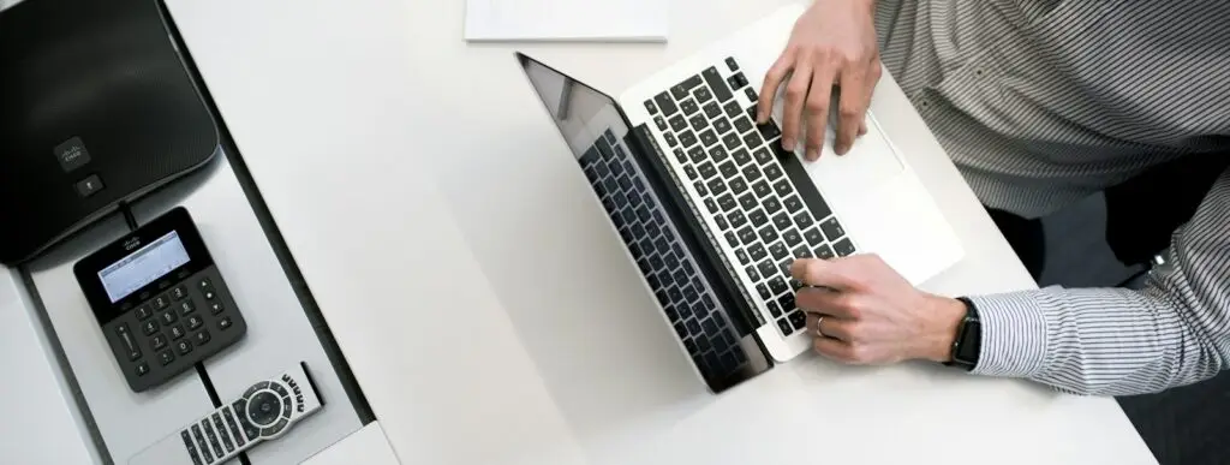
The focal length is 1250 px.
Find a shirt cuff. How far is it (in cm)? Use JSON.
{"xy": [1011, 334], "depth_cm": 112.5}
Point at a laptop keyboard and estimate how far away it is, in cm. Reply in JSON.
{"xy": [748, 186], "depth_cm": 116.8}
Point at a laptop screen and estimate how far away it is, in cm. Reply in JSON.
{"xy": [650, 227], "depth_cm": 112.1}
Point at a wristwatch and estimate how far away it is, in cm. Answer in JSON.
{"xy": [967, 339], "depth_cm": 112.3}
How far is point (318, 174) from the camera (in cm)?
125.9
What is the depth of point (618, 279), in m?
1.208
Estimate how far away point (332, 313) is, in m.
1.212
